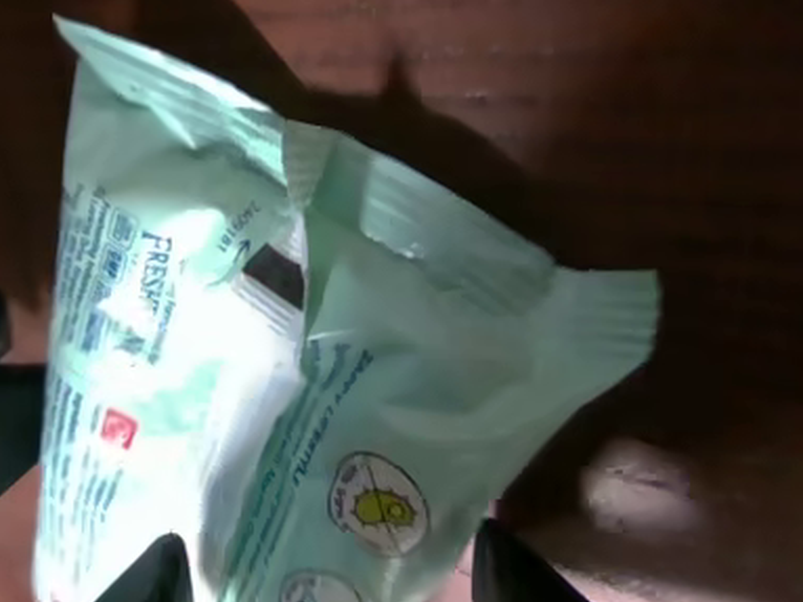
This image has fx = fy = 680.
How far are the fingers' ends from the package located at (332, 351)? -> 36 millimeters
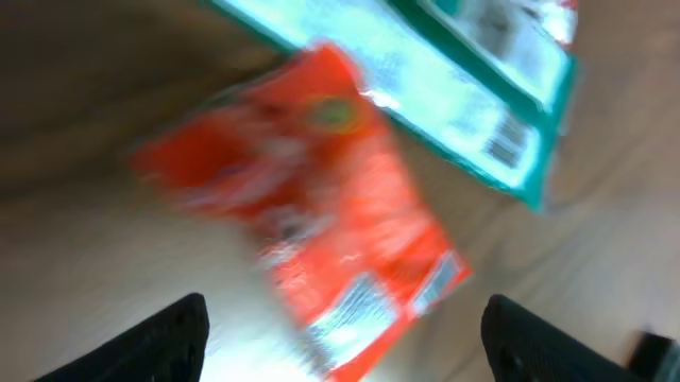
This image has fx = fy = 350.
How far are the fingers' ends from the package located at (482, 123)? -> 179 millimeters
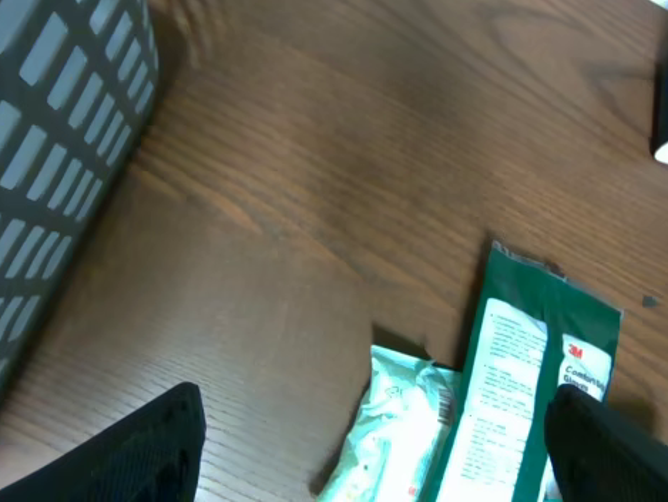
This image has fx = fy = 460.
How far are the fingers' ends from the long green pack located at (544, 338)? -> 255 millimeters
